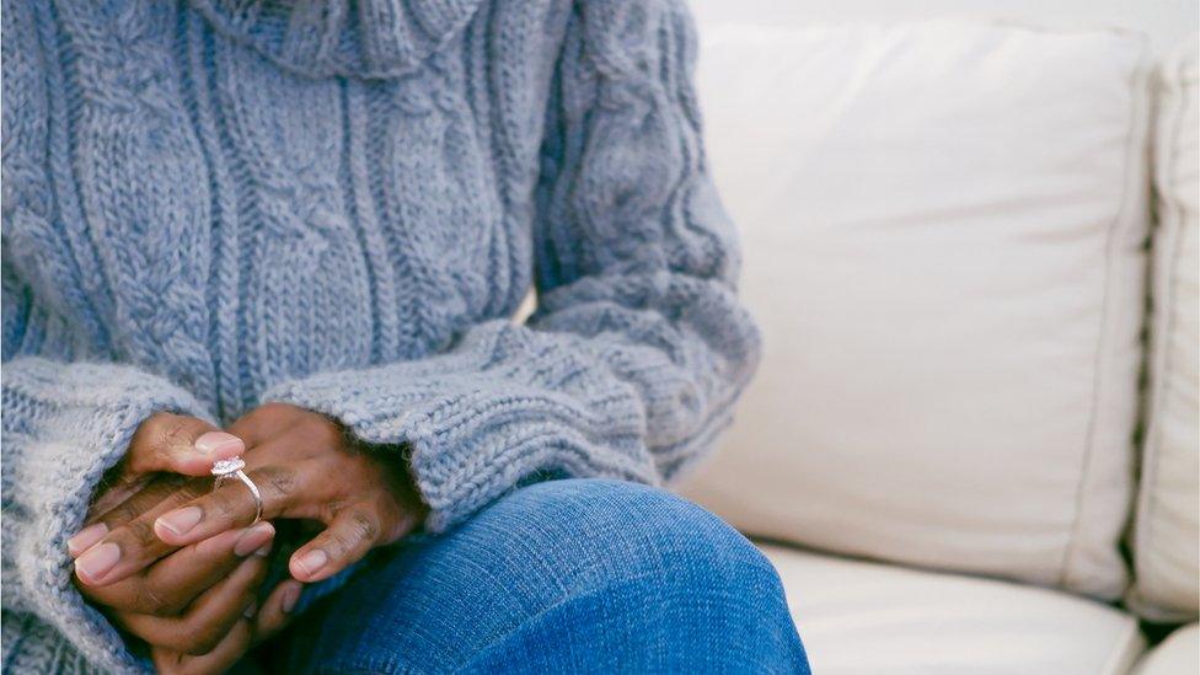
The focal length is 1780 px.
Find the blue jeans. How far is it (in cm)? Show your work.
Location: (558, 594)
Endpoints: (271, 646), (776, 583)
Size in the image = √((776 - 271)² + (646 - 583)²) = 509 px
Physical size ≈ 25.0 cm
Depth = focal length · physical size / size in the image = 1780 · 25.0 / 509 = 87.4 cm
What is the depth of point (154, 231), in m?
1.022
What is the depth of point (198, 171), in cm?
103.8
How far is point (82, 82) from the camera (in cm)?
100.6
